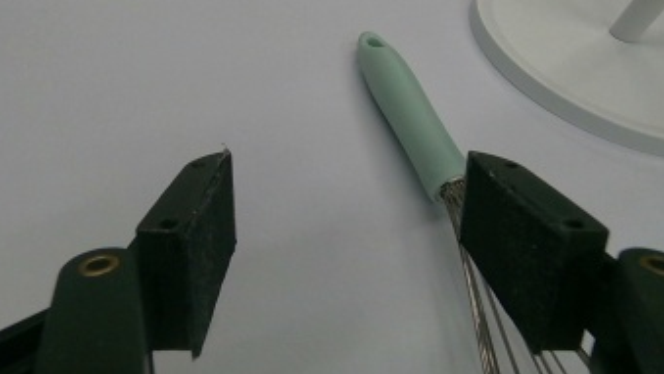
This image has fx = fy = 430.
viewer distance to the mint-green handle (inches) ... 7
